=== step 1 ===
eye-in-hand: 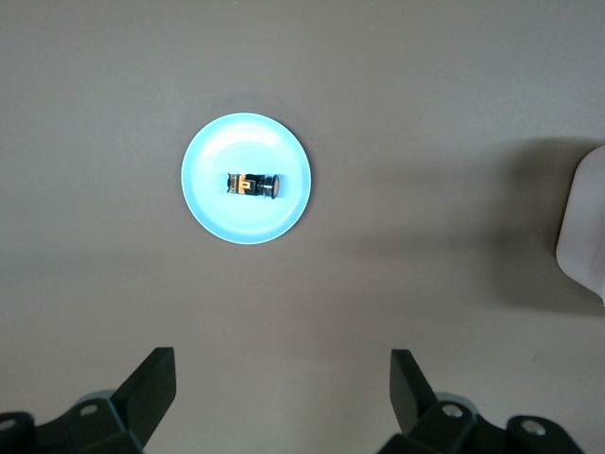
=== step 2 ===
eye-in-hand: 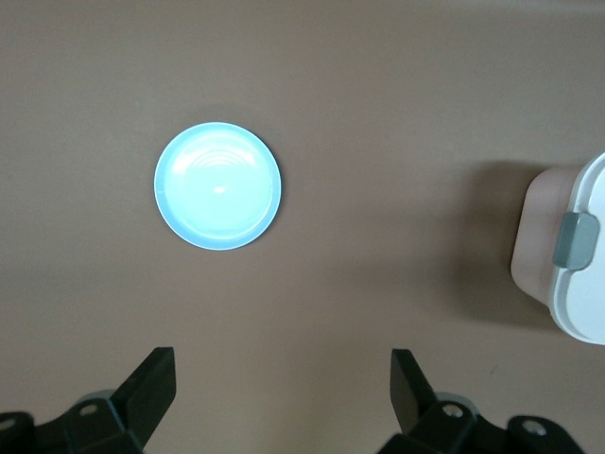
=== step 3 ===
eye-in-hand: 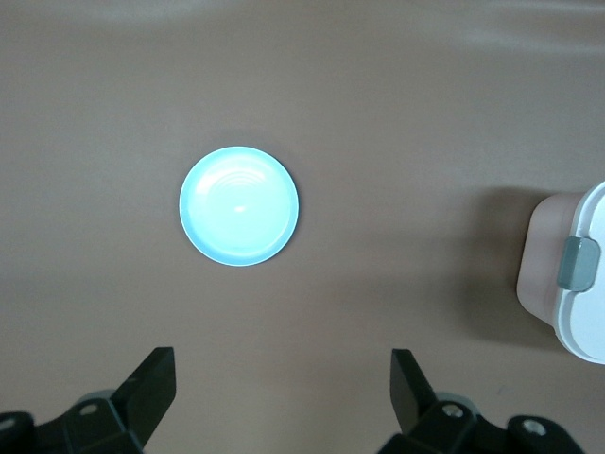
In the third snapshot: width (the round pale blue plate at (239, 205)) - 0.19 m
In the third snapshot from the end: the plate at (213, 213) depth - 0.55 m
